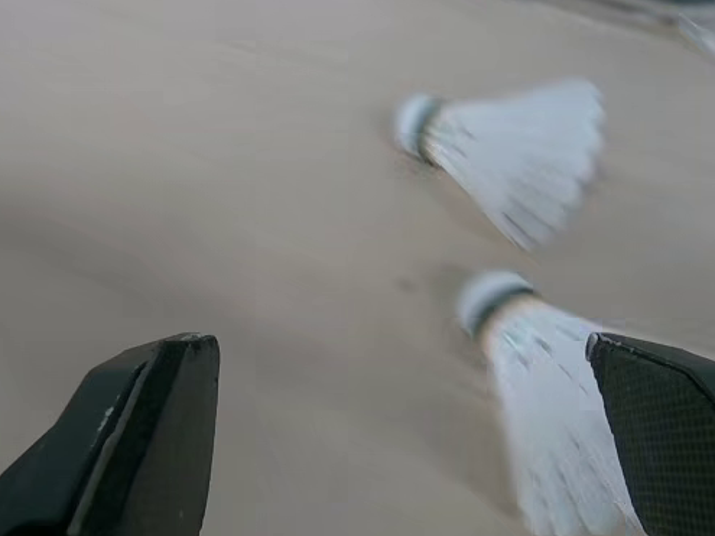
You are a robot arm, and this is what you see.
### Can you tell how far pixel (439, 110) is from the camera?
0.221 meters

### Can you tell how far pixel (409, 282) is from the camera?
0.185 meters

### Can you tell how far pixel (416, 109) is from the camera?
0.225 meters

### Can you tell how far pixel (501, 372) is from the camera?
0.149 meters

